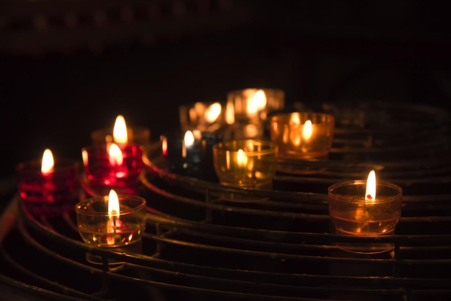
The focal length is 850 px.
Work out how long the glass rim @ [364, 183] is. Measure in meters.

0.052 meters

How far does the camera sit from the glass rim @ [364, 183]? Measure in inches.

23.8 inches

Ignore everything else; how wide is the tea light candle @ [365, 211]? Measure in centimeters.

5.0 centimeters

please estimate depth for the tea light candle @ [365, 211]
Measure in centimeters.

56.8 centimeters

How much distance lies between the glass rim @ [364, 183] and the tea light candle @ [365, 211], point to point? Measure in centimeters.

4.1 centimeters

